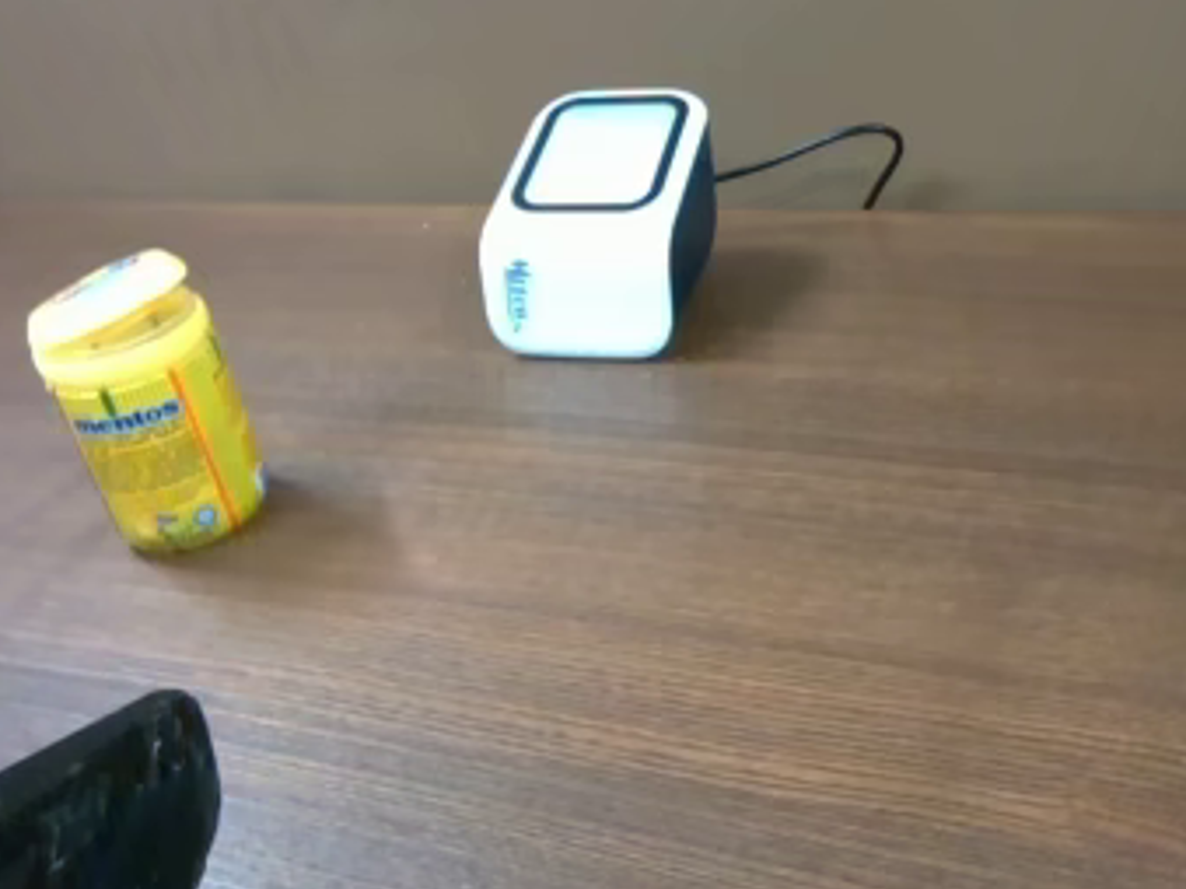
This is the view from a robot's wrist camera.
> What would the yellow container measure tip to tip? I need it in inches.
4.0 inches
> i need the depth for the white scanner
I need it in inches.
19.9 inches
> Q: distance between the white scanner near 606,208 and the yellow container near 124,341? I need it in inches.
7.9 inches
